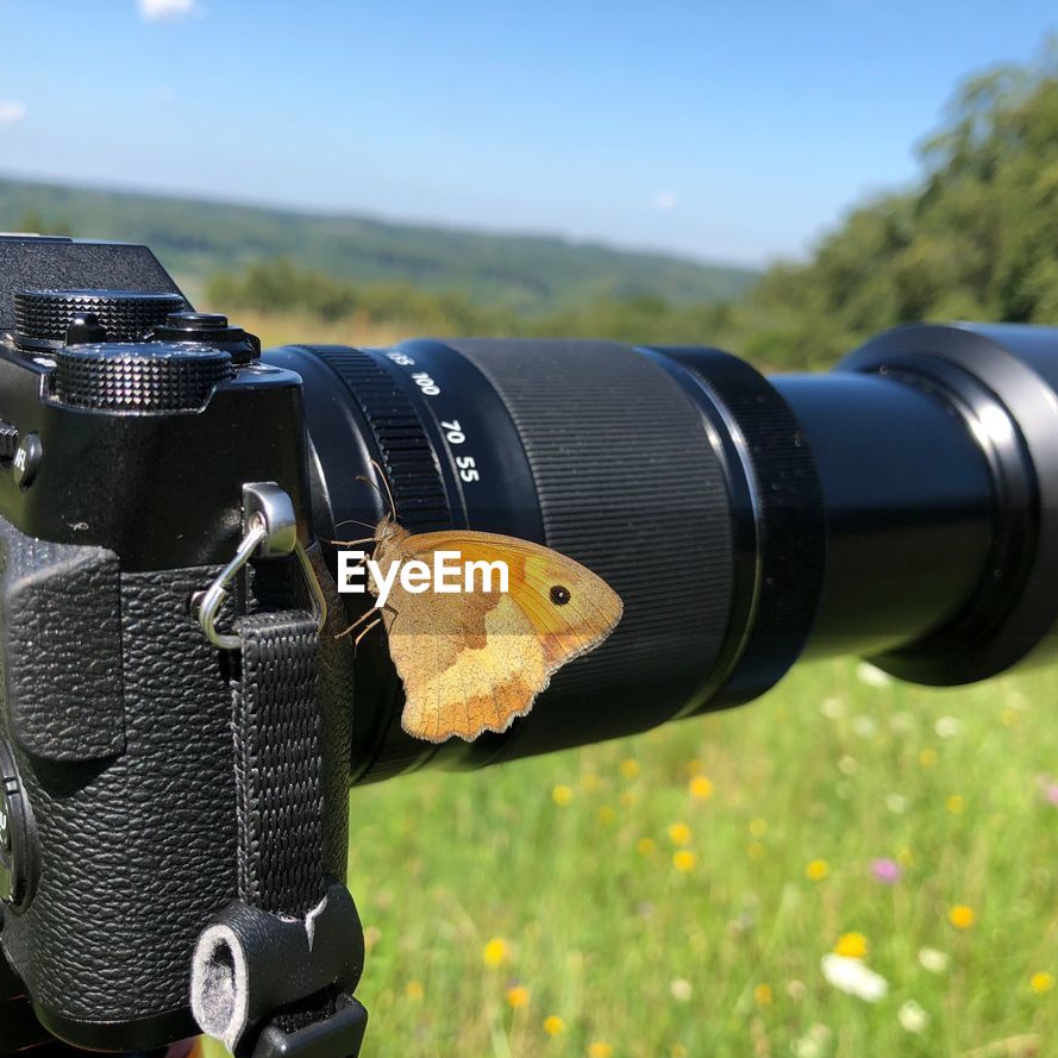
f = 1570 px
Question: Looking at this photo, what's the depth of the butterfly in mm?
Answer: 197

Question: Distance of the telephoto lens from the lens in mm?
Answer: 242

Question: Please give distance of the telephoto lens near (782,507) from the butterfly near (481,625). Measure in mm.
Answer: 65

Question: Let me know the depth of the surface at (148,980). Measure in mm.
Answer: 174

Question: Where along the depth axis is the surface at (239,483), counting from the camera in mm?
Answer: 167

Question: Depth of the surface at (866,599) from the viewer in mm?
Answer: 261

Question: Tell me the distance between the camera and the surface at (964,405). Measure in mm.
Answer: 279

